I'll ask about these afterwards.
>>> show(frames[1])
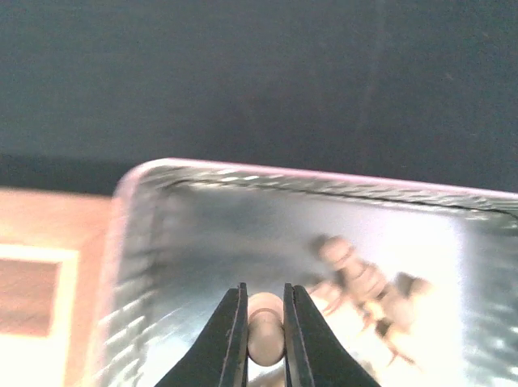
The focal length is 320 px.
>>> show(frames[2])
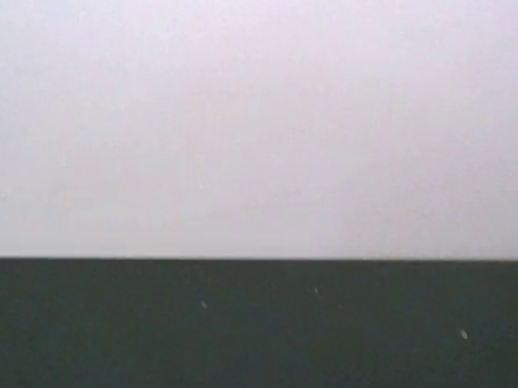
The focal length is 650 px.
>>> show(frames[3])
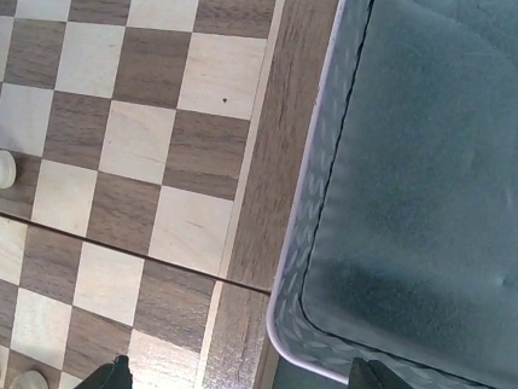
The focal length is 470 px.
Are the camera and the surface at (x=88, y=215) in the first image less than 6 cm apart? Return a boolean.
False

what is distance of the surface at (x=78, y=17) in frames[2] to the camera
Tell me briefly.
I'd say 60.9 cm.

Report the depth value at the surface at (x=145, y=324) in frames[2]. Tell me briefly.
Looks like 62.5 cm.

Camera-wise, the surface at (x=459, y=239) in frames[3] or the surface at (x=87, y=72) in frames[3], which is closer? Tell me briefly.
The surface at (x=459, y=239) in frames[3] is closer.

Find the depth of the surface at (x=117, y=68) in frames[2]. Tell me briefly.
Estimated at 64.1 cm.

